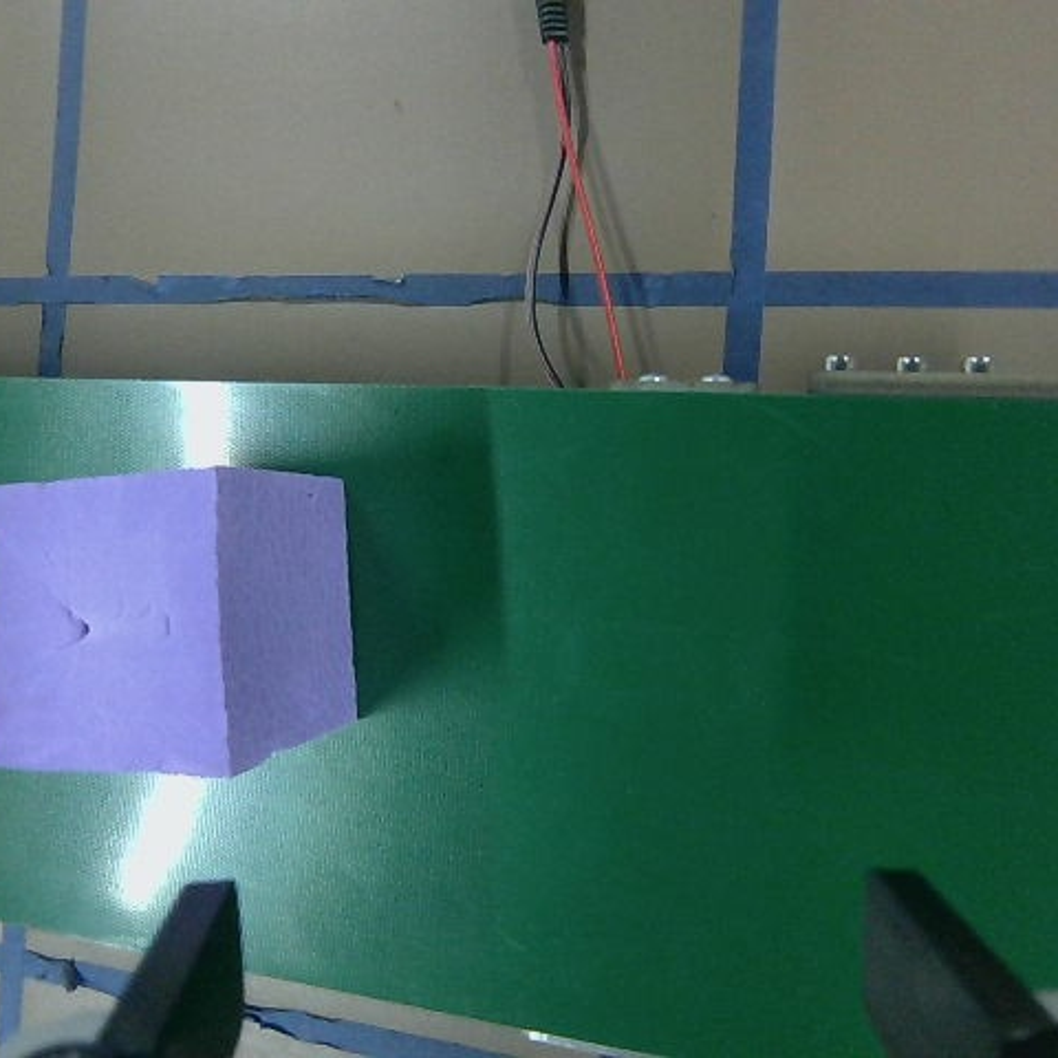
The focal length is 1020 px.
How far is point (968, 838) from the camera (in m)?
0.217
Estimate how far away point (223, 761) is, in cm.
19.7
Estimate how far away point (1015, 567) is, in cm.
21.5
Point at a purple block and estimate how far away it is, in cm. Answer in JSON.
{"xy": [168, 627], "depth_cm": 20.1}
